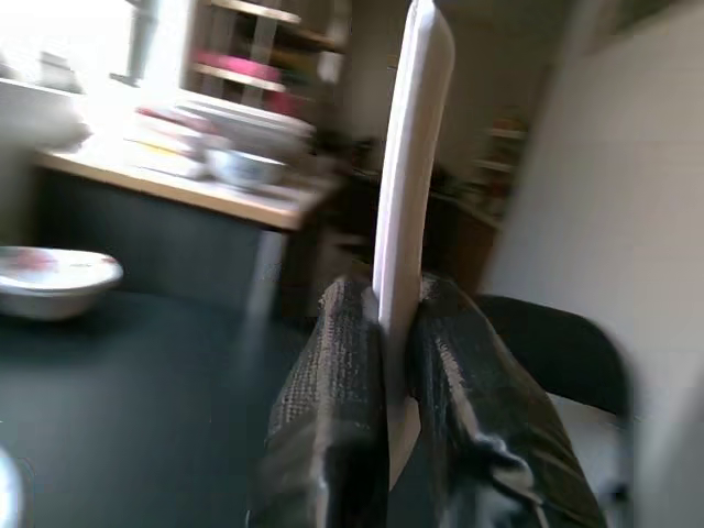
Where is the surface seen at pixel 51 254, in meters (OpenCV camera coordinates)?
(-0.406, -0.007, 0.601)

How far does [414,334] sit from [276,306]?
0.700 m

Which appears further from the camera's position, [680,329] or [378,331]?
[680,329]

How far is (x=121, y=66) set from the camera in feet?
3.129

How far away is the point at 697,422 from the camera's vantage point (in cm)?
80.4

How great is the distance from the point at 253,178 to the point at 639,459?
915 millimetres

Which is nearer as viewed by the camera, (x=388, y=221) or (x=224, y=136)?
(x=388, y=221)

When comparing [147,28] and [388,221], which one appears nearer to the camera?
[388,221]

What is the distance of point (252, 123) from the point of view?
34.65 inches

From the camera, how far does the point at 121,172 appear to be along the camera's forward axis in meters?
0.695

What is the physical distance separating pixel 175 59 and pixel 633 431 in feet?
4.187

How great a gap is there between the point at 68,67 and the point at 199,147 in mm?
330

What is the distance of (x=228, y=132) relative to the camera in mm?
890

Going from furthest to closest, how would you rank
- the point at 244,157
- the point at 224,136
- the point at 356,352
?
the point at 224,136 > the point at 244,157 > the point at 356,352

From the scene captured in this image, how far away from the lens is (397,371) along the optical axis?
0.267 feet

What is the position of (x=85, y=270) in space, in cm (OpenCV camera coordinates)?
(-35.9, 1.4, 59.9)

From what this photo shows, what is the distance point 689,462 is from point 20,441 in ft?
3.377

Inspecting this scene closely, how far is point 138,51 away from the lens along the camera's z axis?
987 mm

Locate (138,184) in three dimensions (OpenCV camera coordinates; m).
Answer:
(-0.332, -0.118, 0.693)

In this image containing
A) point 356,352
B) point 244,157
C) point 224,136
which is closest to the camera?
point 356,352

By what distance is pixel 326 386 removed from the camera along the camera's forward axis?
60mm

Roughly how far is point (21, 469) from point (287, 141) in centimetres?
72.6

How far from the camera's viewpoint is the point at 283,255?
72.0 centimetres
